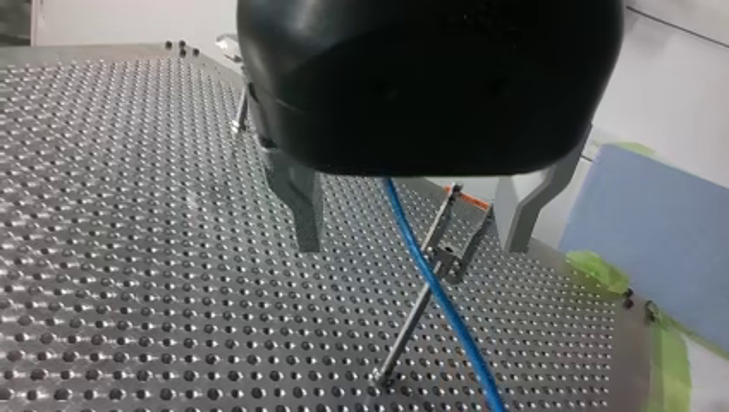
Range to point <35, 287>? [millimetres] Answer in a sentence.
I'd say 354mm.
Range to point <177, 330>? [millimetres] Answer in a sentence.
I'd say 367mm.
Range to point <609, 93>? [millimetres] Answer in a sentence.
I'd say 1234mm.
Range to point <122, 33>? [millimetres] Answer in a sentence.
I'd say 1538mm.
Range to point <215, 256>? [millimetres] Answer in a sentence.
I'd say 447mm.
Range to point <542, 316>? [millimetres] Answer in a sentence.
I'd say 557mm.
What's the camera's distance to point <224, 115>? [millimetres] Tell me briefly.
Roughly 694mm from the viewpoint.
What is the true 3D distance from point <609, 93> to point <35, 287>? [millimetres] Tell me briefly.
Approximately 1232mm.
